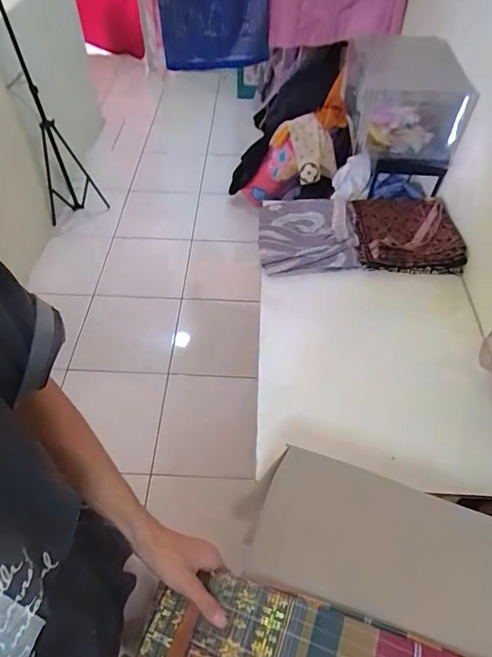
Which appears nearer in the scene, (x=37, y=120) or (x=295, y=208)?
(x=295, y=208)

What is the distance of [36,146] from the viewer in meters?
1.98

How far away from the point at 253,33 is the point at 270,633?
205.6 cm

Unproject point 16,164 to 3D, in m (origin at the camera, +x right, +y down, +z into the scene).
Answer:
(-1.002, -0.716, 1.919)

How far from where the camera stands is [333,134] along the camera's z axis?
2.36m

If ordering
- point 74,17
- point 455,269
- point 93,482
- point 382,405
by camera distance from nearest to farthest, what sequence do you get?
point 93,482, point 382,405, point 455,269, point 74,17

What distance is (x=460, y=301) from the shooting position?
1.06 metres

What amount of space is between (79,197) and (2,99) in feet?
1.91

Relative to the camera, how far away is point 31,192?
201.1 cm

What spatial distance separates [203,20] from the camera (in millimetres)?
1816

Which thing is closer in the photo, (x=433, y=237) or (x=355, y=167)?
(x=433, y=237)

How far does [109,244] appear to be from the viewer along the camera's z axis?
2.31m

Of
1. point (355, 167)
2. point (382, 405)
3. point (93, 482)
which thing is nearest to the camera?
point (93, 482)

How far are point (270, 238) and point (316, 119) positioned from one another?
115.2 cm

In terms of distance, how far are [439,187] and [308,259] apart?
43.2cm

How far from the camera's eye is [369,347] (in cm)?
100.7

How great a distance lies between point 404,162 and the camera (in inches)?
47.21

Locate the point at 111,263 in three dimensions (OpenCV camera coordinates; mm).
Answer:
(-705, -338, 2302)

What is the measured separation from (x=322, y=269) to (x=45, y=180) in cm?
161.9

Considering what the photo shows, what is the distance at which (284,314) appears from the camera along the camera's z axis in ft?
3.42

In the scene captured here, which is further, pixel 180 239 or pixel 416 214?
pixel 180 239

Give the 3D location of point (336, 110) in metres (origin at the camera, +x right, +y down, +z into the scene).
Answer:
(0.391, -0.938, 1.896)

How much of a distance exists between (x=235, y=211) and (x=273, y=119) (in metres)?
0.52
